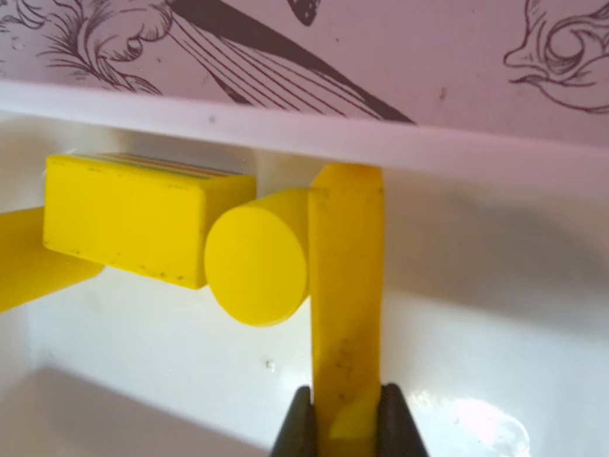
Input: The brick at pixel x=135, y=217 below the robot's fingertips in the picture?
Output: No.
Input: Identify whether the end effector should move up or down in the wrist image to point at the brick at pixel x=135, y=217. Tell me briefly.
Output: Direction: up.
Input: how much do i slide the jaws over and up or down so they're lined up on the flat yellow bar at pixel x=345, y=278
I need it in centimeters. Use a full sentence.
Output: The move is 0.1 centimetres to the left and 3.5 centimetres up.
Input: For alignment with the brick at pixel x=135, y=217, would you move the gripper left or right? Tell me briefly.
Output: From what I can see, left.
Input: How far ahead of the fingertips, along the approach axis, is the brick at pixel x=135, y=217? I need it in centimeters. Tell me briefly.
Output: Looks like 3.3 centimetres.
